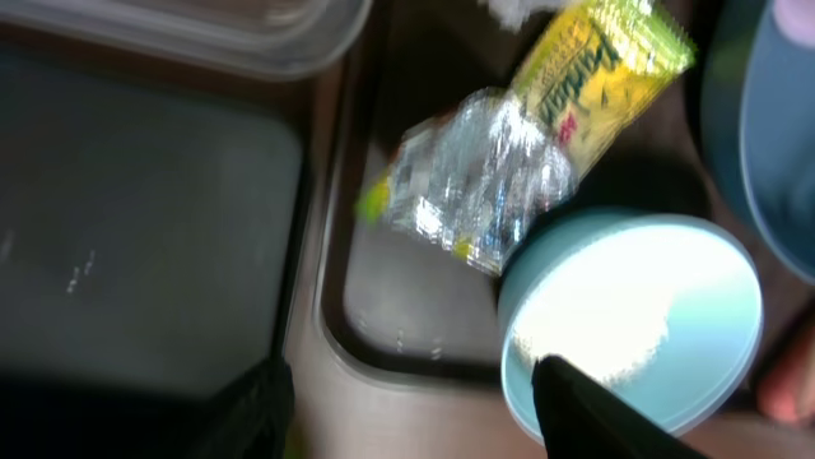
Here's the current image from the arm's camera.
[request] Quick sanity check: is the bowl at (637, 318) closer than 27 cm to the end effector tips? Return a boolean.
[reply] true
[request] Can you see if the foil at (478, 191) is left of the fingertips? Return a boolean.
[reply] false
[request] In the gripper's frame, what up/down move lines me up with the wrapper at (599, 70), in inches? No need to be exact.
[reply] 2 in up
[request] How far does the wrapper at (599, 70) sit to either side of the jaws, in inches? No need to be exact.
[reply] 3 in to the right
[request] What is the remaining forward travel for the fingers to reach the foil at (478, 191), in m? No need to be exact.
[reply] 0.10 m
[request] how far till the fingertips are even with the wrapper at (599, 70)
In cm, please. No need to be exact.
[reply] 13 cm
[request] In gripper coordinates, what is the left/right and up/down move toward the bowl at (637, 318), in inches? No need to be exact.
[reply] 5 in to the right and 3 in down
